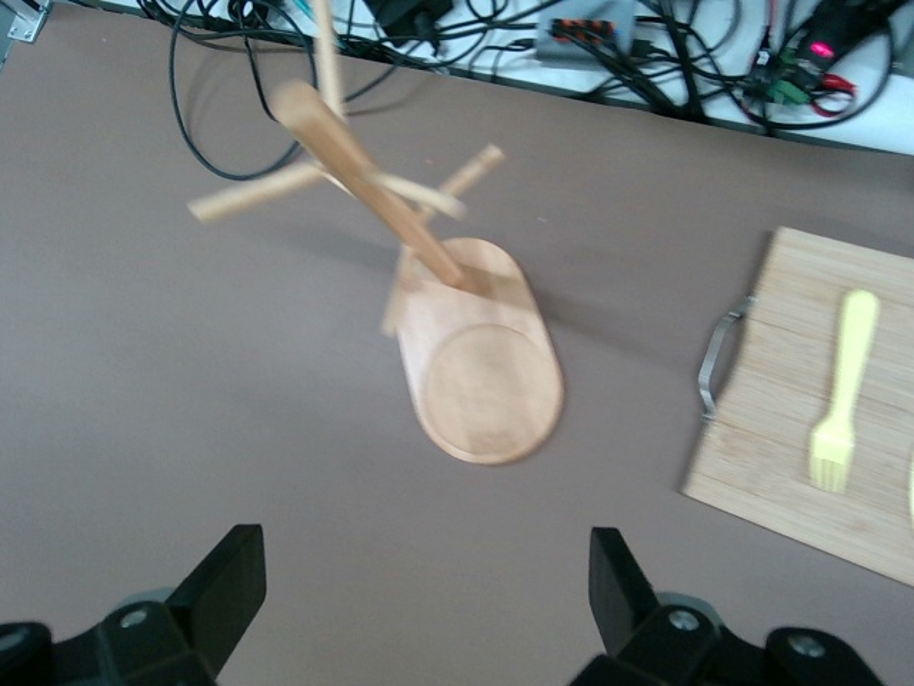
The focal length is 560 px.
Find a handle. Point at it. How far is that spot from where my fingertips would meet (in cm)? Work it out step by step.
Where the fingertips would meet: at (426, 558), depth ≈ 16.4 cm
Handle: at (861, 306), depth ≈ 43.2 cm
Forward = object depth - fingertip depth = 43.2 - 16.4 = 26.8 cm
Right of the fingertips ≈ 32.6 cm
Down from the fingertips ≈ -9.6 cm
Distance = √(forward² + right² + down²) = √(26.8² + 32.6² + (-9.6)²) = 43.3 cm
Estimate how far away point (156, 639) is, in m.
0.097
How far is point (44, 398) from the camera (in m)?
0.655
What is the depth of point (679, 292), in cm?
49.1
